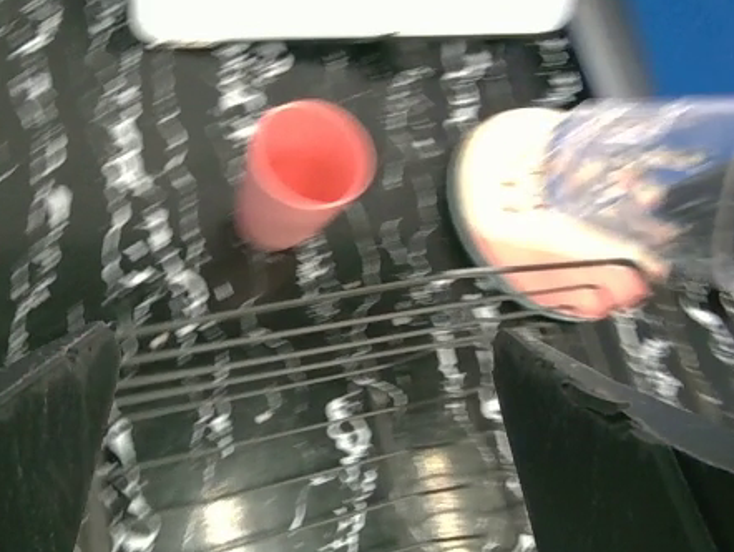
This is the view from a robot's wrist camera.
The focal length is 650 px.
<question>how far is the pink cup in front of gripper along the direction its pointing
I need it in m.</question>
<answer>Counting only the direction the gripper points, the pink cup is ahead of the jaw tips by 0.275 meters.</answer>
